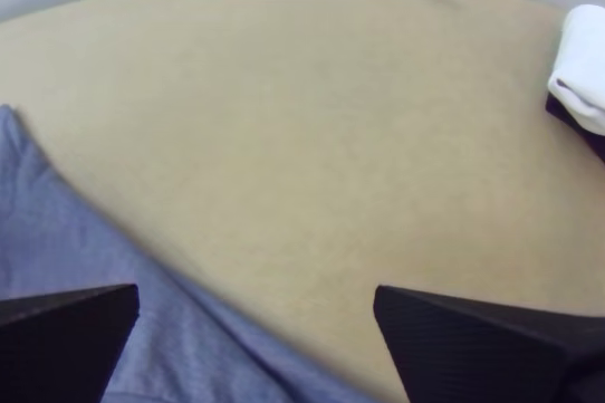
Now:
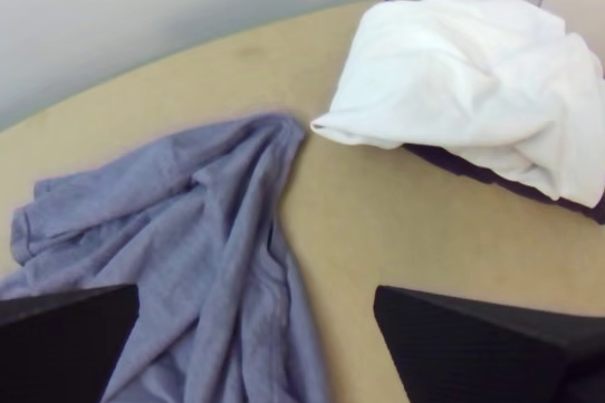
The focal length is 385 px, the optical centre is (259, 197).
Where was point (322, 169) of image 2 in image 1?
[522, 139]
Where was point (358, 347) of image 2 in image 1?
hidden
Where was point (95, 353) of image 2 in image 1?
on the gripper
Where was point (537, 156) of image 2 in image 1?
out of view
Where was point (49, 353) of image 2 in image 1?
on the gripper
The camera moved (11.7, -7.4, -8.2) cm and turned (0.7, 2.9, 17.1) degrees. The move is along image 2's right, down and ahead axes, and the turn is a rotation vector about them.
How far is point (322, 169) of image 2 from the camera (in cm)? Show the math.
Same point in image 1: (522, 139)
Lens distortion: too large to triangulate
Estimated depth ≈ 34.1 cm
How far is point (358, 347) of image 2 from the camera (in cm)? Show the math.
Same point in image 1: hidden, so can't triangulate
Estimated depth ≈ 27.3 cm
